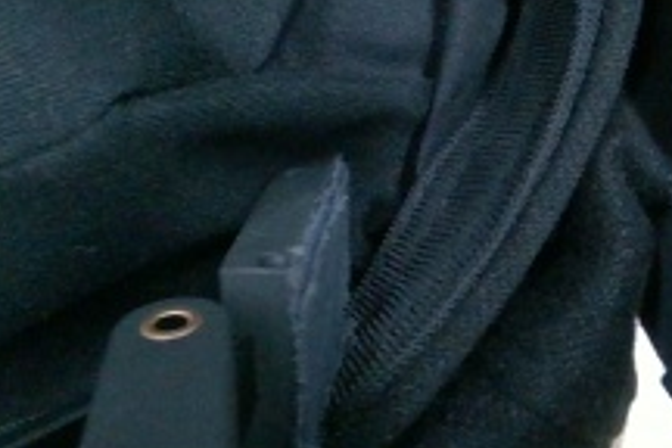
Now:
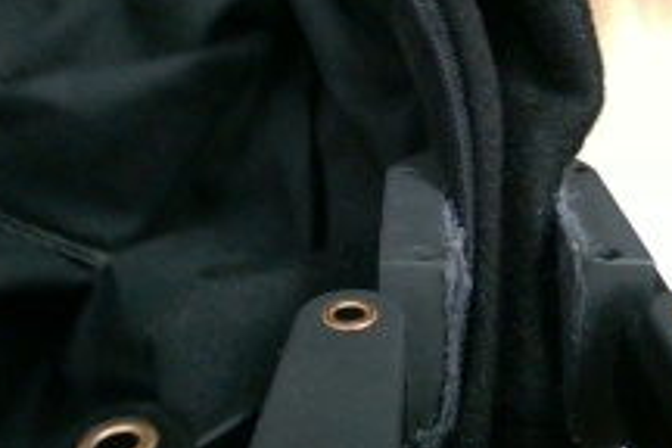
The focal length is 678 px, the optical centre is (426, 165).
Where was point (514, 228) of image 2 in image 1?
moved
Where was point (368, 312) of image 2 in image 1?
on the gripper
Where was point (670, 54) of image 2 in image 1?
out of view
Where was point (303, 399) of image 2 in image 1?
on the gripper
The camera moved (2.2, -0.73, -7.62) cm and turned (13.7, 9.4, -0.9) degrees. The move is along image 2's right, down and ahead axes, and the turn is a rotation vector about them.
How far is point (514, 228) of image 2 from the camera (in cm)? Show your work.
Match in image 1: it moved, so can't triangulate
Depth by eye ≈ 9.1 cm
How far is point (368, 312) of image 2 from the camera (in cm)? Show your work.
Match in image 1: it moves with the camera, so can't triangulate
Depth by eye ≈ 7.3 cm
